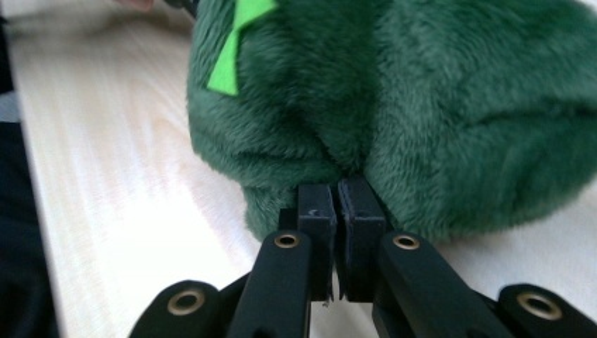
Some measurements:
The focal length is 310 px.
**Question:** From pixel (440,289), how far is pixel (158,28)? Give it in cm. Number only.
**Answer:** 22.9

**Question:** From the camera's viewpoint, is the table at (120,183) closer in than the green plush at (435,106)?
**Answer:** no

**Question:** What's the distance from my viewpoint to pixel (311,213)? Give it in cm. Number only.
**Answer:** 7.6

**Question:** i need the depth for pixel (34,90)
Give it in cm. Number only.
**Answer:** 20.3

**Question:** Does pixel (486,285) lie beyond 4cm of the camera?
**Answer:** yes

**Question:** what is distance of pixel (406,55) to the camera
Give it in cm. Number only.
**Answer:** 7.7

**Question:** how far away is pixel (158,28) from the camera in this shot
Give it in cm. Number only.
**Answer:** 20.9

